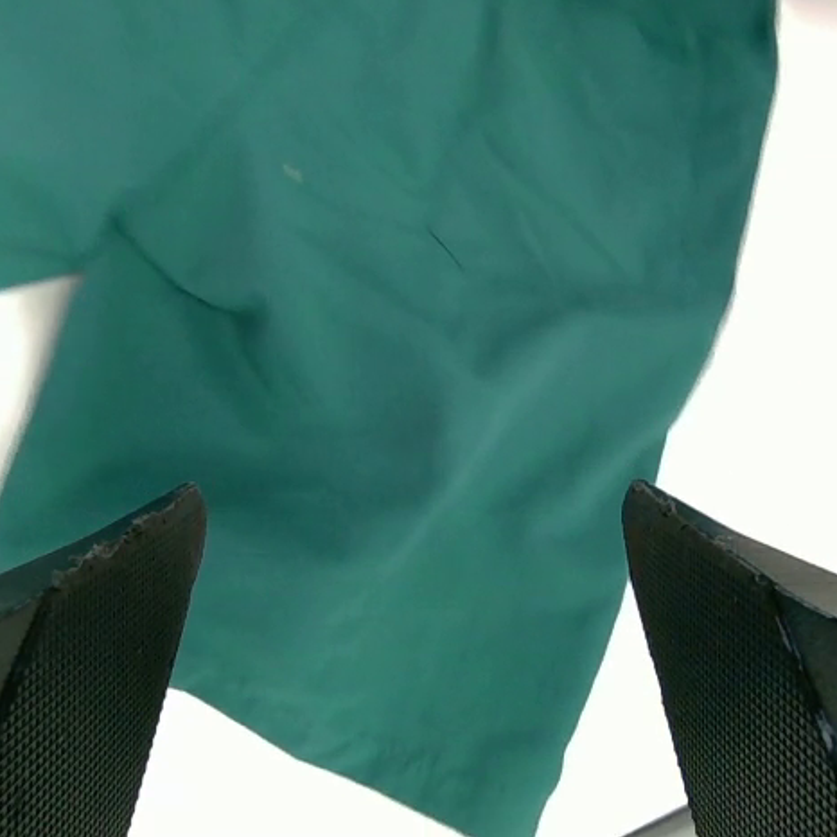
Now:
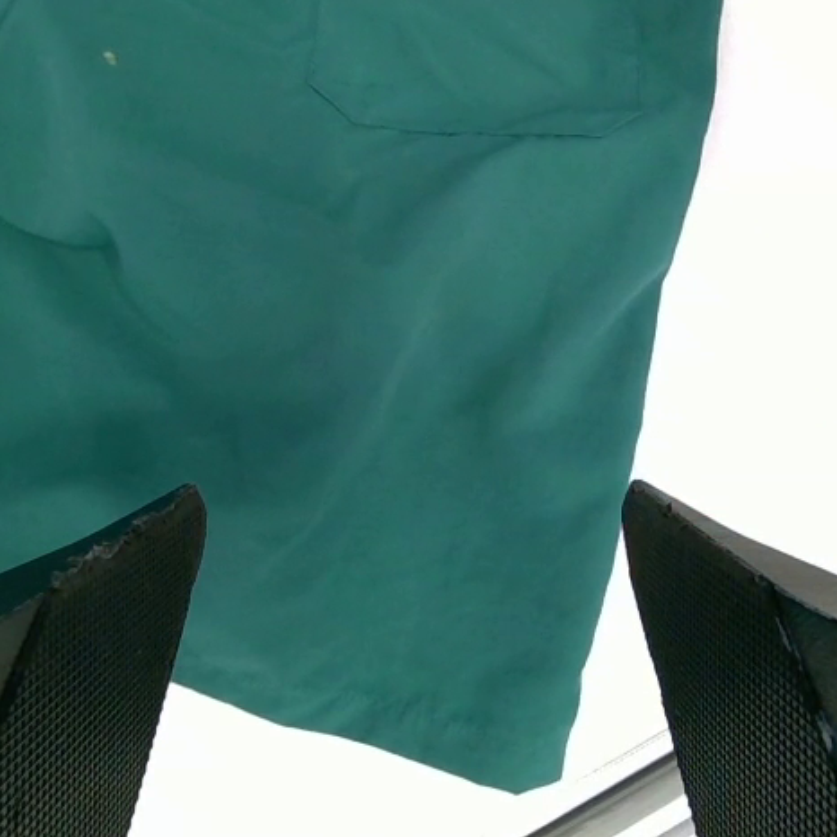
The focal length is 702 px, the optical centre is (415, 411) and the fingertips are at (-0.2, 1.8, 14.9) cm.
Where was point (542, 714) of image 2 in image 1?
[529, 780]
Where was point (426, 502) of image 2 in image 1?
[461, 580]
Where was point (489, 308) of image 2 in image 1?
[540, 429]
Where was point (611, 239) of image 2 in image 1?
[637, 395]
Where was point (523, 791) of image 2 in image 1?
out of view
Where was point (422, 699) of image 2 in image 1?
[426, 754]
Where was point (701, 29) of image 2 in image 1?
[726, 247]
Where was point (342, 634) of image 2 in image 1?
[371, 683]
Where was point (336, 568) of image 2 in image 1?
[379, 624]
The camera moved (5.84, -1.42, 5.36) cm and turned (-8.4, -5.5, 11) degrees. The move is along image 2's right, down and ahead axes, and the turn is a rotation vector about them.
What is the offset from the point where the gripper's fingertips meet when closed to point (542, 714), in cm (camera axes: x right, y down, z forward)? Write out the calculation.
Same point in image 1: (529, 780)
Lens distortion: small
With the camera's turn undone = (529, 780) rotated by (8.4, 5.5, -11) degrees = (647, 632)
Parallax in x = 647 − 542 = 105 px
Pixels from centre = 647 − 415 = 232 px
Depth = (focal length × move right − pixels from centre × move ahead) / parallax = (702 × 5.84 − 232 × 5.36) / 105 = (4099.68 − 1243.52) / 105 = 2856.16 / 105 = 27.2 cm
Right of the camera ≈ 5.0 cm
Down from the camera ≈ 11.9 cm
From the fingertips = (right, down, depth) − fingertips = (5.0, 11.9, 27.2) − (-0.2, 1.8, 14.9) = (5.2, 10.1, 12.3) cm
Would closing now pinch that exact spot? no
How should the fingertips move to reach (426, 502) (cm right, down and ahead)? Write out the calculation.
Same point in image 1: (461, 580)
Lens distortion: small
With the camera's turn undone = (461, 580) rotated by (8.4, 5.5, -11) degrees = (549, 458)
Parallax in x = 549 − 426 = 123 px
Pixels from centre = 549 − 415 = 134 px
Depth = (focal length × move right − pixels from centre × move ahead) / parallax = (702 × 5.84 − 134 × 5.36) / 123 = (4099.68 − 718.24) / 123 = 3381.44 / 123 = 27.5 cm
Right of the camera = (x − centre x) × depth / focal length = (426 − 415) × 27.5 / 702 = 0.4 cm
Down from the camera = (y − centre y) × depth / focal length = (502 − 411) × 27.5 / 702 = 3.6 cm
From the fingertips = (right, down, depth) − fingertips = (0.4, 3.6, 27.5) − (-0.2, 1.8, 14.9) = (0.6, 1.8, 12.6) cm
Would closing now pinch that exact spot? no
